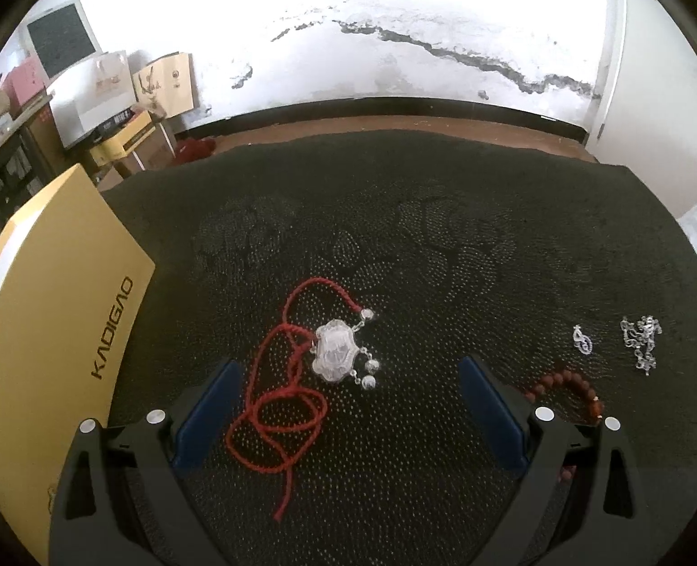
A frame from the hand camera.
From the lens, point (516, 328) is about 13.6 centimeters away.
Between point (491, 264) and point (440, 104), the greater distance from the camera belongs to point (440, 104).
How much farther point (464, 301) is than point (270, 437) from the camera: 3.2 centimeters.
